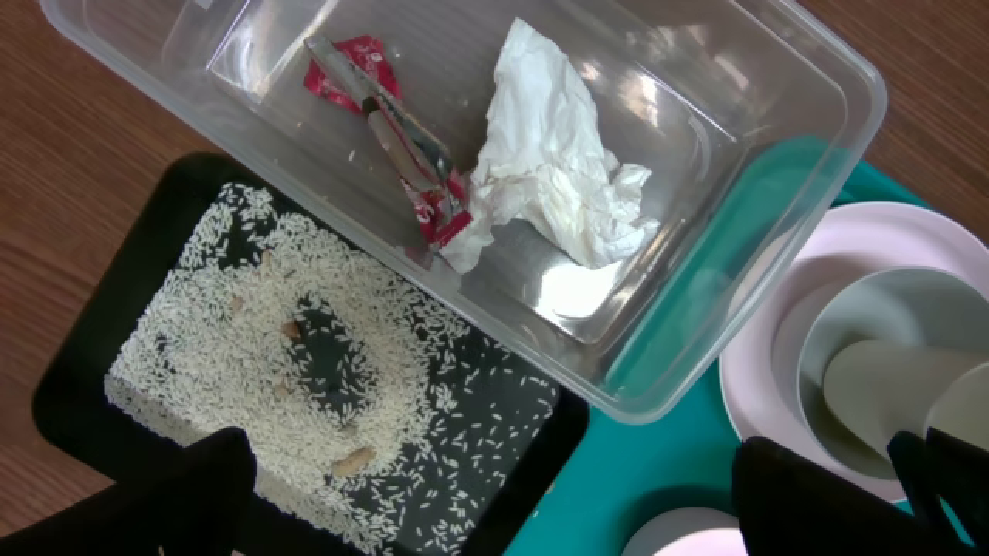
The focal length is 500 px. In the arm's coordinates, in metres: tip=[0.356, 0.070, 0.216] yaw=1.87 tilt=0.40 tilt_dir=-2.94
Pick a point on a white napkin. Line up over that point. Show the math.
White napkin: pixel (547, 178)
Where the gripper would land: (483, 341)
Offset right in the picture ≈ 0.034 m
Offset up in the picture ≈ 0.077 m
Picture right, in the arm's axes = (cos(yaw), sin(yaw)) = (cos(1.87), sin(1.87)) = (-0.295, 0.956)
Picture up, in the arm's axes = (-sin(yaw), cos(yaw)) = (-0.956, -0.295)
Move = offset right * picture right + offset up * picture up = 0.034 * (-0.295, 0.956) + 0.077 * (-0.956, -0.295) = (-0.084, 0.010) m
Goal = tip + move = (0.356, 0.070) + (-0.084, 0.010) = (0.272, 0.080) m
Distance to move = sqrt((-0.084)^2 + 0.010^2) = 0.085 m
Lined up before moving (within 0.02 m)? 0.085 >= 0.02, so no
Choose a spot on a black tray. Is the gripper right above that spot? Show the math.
Black tray: pixel (84, 425)
Where the gripper would land: (483, 341)
Offset right in the picture ≈ -0.249 m
Offset up in the picture ≈ -0.073 m
Picture right, in the arm's axes = (cos(yaw), sin(yaw)) = (cos(1.87), sin(1.87)) = (-0.295, 0.956)
Picture up, in the arm's axes = (-sin(yaw), cos(yaw)) = (-0.956, -0.295)
Move = offset right * picture right + offset up * picture up = -0.249 * (-0.295, 0.956) + (-0.073) * (-0.956, -0.295) = (0.143, -0.217) m
Goal = tip + move = (0.356, 0.070) + (0.143, -0.217) = (0.499, -0.147) m
Distance to move = sqrt(0.143^2 + (-0.217)^2) = 0.260 m
Lined up (within 0.02 m)? 0.260 >= 0.02, so no
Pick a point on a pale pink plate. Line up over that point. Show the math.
Pale pink plate: pixel (873, 237)
Where the gripper would land: (483, 341)
Offset right in the picture ≈ 0.242 m
Offset up in the picture ≈ 0.050 m
Picture right, in the arm's axes = (cos(yaw), sin(yaw)) = (cos(1.87), sin(1.87)) = (-0.295, 0.956)
Picture up, in the arm's axes = (-sin(yaw), cos(yaw)) = (-0.956, -0.295)
Move = offset right * picture right + offset up * picture up = 0.242 * (-0.295, 0.956) + 0.050 * (-0.956, -0.295) = (-0.119, 0.217) m
Goal = tip + move = (0.356, 0.070) + (-0.119, 0.217) = (0.237, 0.287) m
Distance to move = sqrt((-0.119)^2 + 0.217^2) = 0.247 m
Lined up before moving (within 0.02 m)? 0.247 >= 0.02, so no
